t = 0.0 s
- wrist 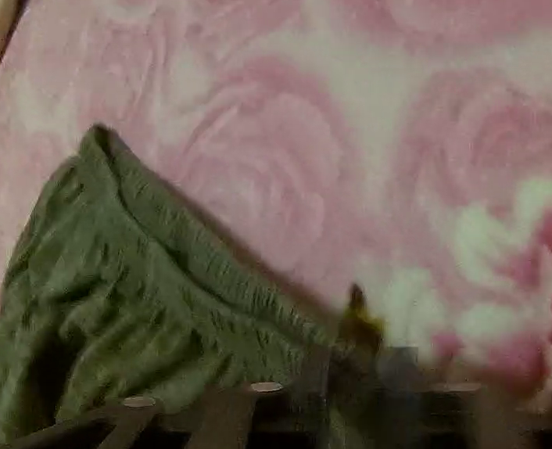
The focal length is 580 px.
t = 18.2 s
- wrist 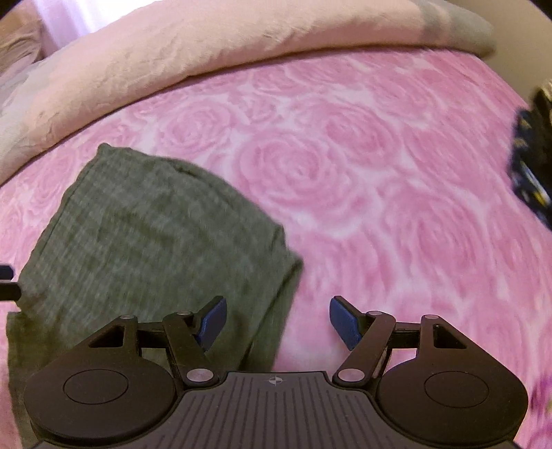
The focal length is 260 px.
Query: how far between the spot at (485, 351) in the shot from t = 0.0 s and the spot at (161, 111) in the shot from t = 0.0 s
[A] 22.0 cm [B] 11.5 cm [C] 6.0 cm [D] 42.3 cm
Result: [A]
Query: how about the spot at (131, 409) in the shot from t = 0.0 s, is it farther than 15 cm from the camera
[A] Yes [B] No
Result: [B]
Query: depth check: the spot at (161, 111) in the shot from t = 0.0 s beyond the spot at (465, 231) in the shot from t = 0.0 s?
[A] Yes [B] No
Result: [A]
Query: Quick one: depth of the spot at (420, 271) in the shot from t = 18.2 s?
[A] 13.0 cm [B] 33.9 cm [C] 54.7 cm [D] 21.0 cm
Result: [D]
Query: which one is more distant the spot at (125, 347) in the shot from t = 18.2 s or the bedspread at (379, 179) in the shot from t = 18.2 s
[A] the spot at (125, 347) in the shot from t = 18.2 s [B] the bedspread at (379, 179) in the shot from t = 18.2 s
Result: [B]
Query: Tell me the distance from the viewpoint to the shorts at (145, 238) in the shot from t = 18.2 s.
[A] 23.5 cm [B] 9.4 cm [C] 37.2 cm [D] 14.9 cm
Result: [A]
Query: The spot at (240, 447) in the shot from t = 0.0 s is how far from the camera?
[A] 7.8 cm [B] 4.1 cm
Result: [A]
